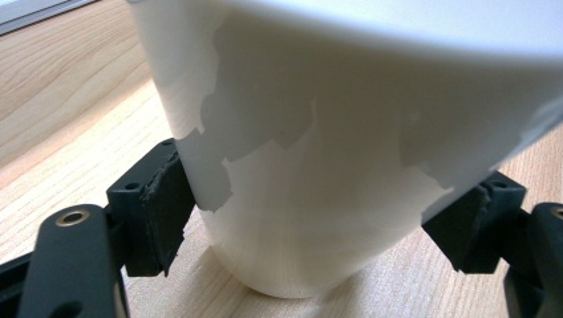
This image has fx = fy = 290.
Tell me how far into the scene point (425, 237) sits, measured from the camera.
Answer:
4.8in
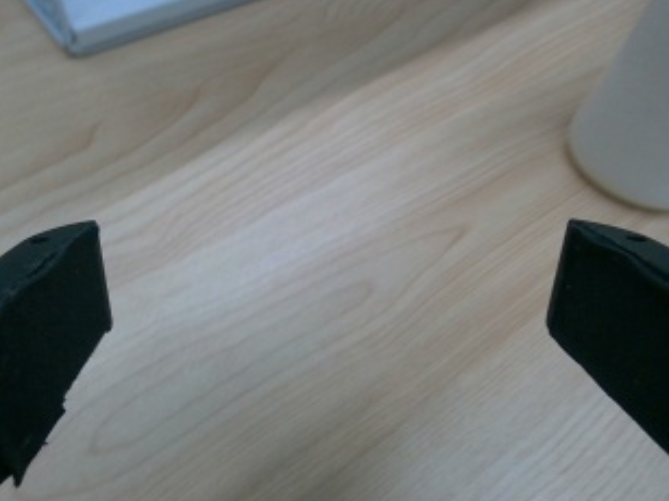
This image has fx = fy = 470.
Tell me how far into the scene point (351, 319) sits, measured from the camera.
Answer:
6.7in
